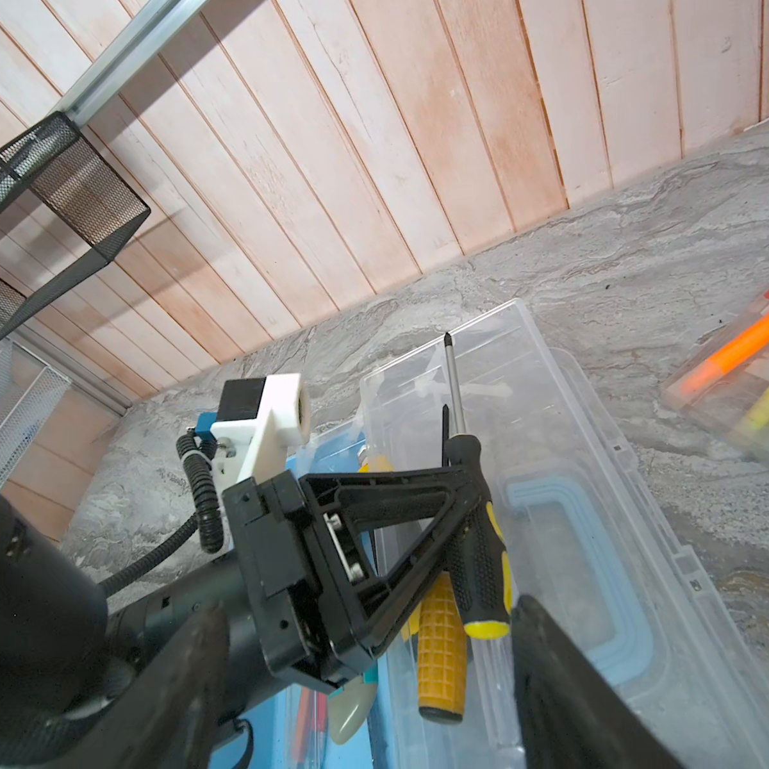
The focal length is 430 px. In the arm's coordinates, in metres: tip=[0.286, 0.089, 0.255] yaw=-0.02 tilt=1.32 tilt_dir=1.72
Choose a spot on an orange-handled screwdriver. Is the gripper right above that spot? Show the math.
Orange-handled screwdriver: pixel (440, 652)
Spot straight below the gripper: (592, 755)
Gap right in the image ≈ -0.029 m
Gap up in the image ≈ 0.023 m
Image right, in the arm's axes = (cos(yaw), sin(yaw)) = (cos(-0.02), sin(-0.02)) = (1.000, -0.020)
Image up, in the arm's axes = (-sin(yaw), cos(yaw)) = (0.020, 1.000)
Move = gap right · image right + gap up · image up = -0.029 · (1.000, -0.020) + 0.023 · (0.020, 1.000) = (-0.029, 0.024) m
Target = tip + move = (0.286, 0.089) + (-0.029, 0.024) = (0.257, 0.113) m
Length of the move = √((-0.029)² + 0.024²) = 0.038 m
Lined up (within 0.02 m)? 0.038 ≥ 0.02, so no
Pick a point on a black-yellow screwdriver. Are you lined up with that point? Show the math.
Black-yellow screwdriver: pixel (480, 553)
Spot straight below the gripper: (592, 755)
Gap right in the image ≈ 0.005 m (measured parallel to the ground, though from here the point appears left of the landing spot)
Gap up in the image ≈ 0.047 m
Image right, in the arm's axes = (cos(yaw), sin(yaw)) = (cos(-0.02), sin(-0.02)) = (1.000, -0.020)
Image up, in the arm's axes = (-sin(yaw), cos(yaw)) = (0.020, 1.000)
Move = gap right · image right + gap up · image up = 0.005 · (1.000, -0.020) + 0.047 · (0.020, 1.000) = (0.006, 0.047) m
Target = tip + move = (0.286, 0.089) + (0.006, 0.047) = (0.292, 0.136) m
Length of the move = √(0.006² + 0.047²) = 0.047 m
Lined up (within 0.02 m)? 0.047 ≥ 0.02, so no
